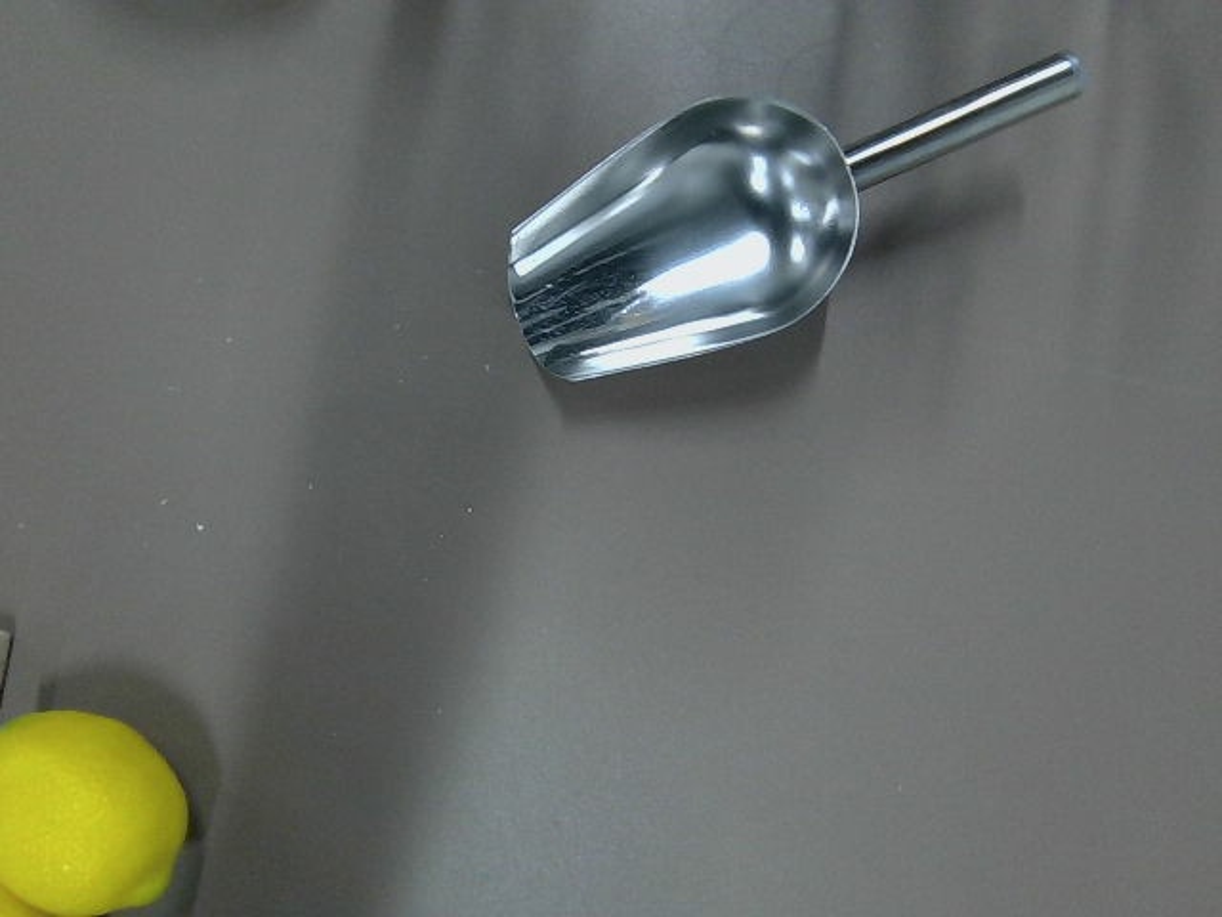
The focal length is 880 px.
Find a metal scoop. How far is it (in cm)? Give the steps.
Position in the image: (711, 234)
Edge pixels: (747, 100), (841, 273)
Size in the image = √((841 − 747)² + (273 − 100)²) = 197 px
Real size ≈ 7.8 cm
Distance = focal length × real size ÷ size in the image = 880 × 7.8 ÷ 197 = 34.8 cm
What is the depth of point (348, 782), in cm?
37.9
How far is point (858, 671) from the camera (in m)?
0.379
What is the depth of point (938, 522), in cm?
38.2
